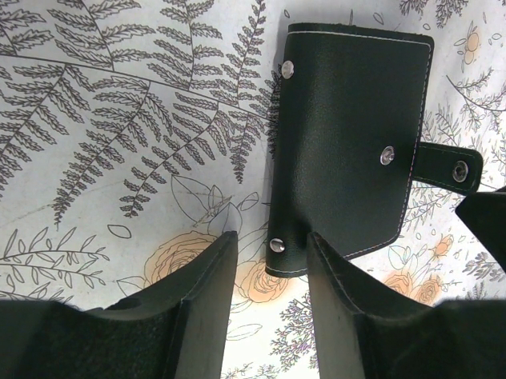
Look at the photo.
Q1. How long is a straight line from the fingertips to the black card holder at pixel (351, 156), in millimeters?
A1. ~50 millimeters.

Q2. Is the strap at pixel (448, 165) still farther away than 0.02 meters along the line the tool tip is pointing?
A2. Yep.

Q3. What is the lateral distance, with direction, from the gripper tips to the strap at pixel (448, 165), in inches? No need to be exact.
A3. Right by 3 inches.

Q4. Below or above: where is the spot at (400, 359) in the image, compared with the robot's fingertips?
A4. Below.

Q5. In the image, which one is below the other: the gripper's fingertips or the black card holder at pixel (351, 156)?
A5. The gripper's fingertips.

